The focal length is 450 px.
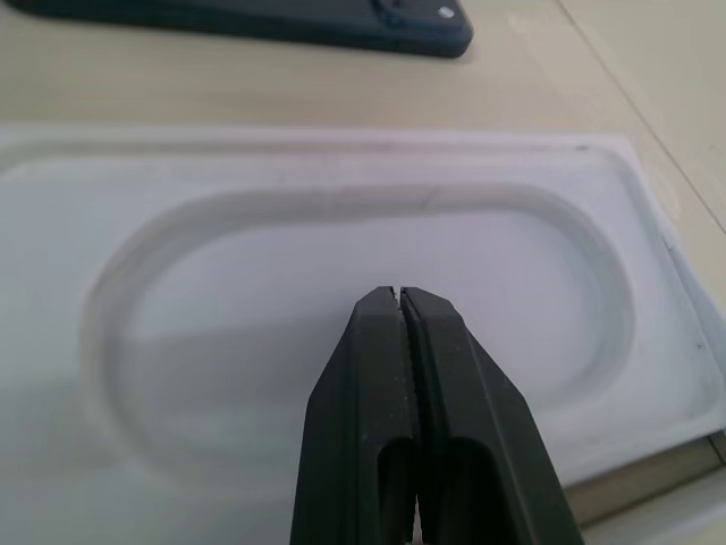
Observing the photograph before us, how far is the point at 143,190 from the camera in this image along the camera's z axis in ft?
0.315

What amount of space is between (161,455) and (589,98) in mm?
212

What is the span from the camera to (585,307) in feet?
0.391

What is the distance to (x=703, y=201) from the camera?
17.8 cm

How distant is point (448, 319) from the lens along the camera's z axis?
7.6 cm

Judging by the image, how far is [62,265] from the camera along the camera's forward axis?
86 millimetres

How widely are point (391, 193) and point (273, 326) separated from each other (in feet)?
0.149

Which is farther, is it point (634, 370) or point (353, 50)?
point (353, 50)

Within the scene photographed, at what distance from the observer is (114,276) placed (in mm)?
88

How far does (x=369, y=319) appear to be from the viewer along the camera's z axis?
3.06 inches

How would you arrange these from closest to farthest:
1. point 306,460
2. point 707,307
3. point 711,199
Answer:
1. point 306,460
2. point 707,307
3. point 711,199

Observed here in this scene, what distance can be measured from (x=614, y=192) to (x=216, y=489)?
0.450ft

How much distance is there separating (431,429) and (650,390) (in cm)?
8.3

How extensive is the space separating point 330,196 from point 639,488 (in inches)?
3.85

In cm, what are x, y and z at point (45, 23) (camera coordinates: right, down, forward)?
(-8.5, -6.8, 12.1)

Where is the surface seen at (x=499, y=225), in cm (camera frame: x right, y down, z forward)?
(4.0, -1.3, 12.5)

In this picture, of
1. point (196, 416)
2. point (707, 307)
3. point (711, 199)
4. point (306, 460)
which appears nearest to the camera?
point (306, 460)

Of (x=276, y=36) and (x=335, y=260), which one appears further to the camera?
(x=276, y=36)

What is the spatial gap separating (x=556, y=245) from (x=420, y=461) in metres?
0.088

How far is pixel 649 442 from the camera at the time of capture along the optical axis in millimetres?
104

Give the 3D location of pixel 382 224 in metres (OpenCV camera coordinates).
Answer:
(0.006, -0.012, 0.111)

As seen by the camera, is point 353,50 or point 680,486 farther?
point 353,50

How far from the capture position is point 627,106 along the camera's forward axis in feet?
0.671
